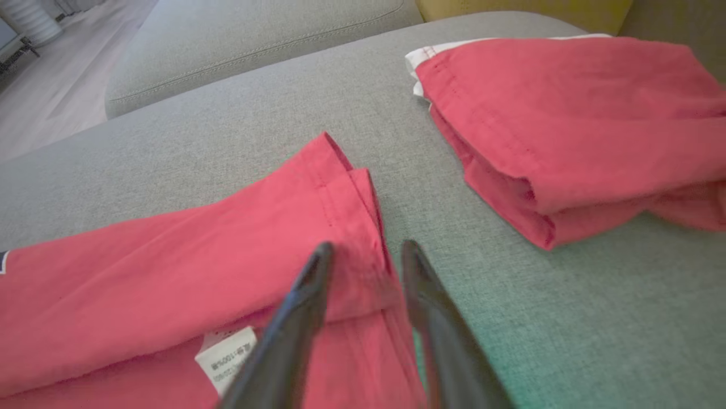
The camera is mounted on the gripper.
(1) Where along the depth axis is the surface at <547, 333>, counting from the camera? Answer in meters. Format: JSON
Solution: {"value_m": 0.11}
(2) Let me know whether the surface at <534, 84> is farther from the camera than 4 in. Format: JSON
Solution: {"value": true}
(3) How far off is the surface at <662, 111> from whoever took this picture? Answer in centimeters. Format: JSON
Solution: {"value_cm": 13}
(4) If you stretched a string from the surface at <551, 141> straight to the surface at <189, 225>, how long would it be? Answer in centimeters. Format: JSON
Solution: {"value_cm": 18}
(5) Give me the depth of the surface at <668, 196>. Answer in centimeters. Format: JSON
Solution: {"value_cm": 12}
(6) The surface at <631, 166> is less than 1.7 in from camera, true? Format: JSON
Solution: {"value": false}
